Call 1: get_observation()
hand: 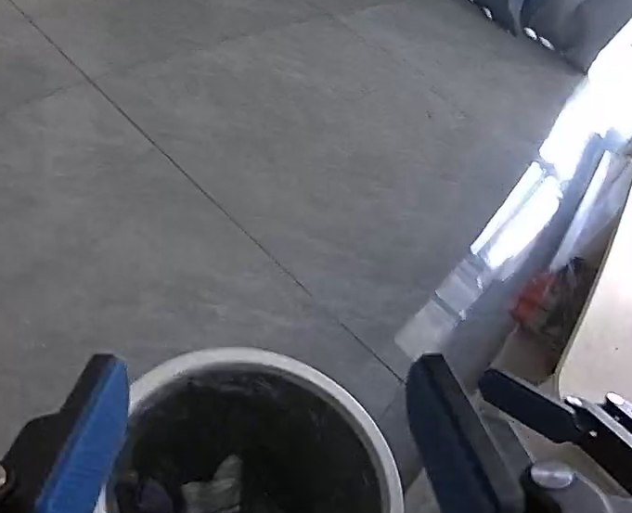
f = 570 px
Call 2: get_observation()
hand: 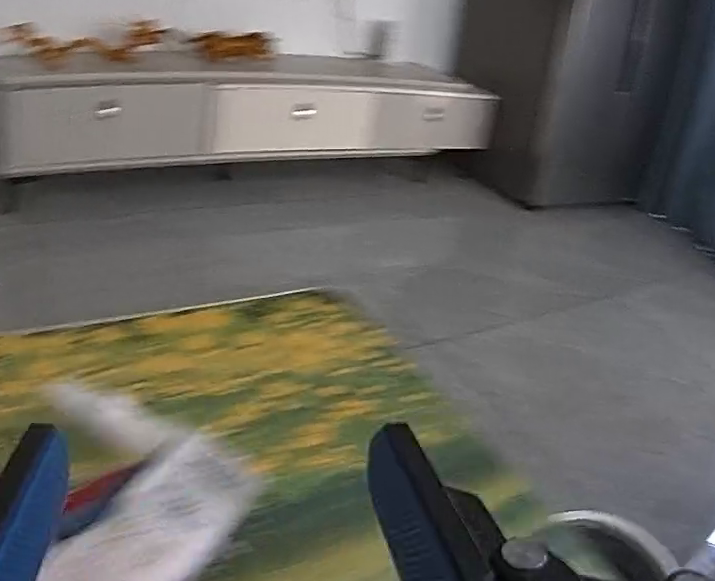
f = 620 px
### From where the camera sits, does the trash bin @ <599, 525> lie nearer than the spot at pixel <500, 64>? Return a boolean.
true

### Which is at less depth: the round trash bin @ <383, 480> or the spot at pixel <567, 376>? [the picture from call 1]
The spot at pixel <567, 376> is nearer the lens.

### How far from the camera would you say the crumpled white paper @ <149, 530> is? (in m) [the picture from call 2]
The camera is 0.284m from the crumpled white paper @ <149, 530>.

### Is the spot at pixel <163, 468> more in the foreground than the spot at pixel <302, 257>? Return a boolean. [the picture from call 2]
true

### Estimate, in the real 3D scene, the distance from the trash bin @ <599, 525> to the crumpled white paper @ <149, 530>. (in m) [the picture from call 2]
Estimated: 0.593m.

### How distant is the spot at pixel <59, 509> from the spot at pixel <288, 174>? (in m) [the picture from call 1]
~0.982m

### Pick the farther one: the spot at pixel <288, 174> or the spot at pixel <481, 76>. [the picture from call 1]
I'd go with the spot at pixel <481, 76>.

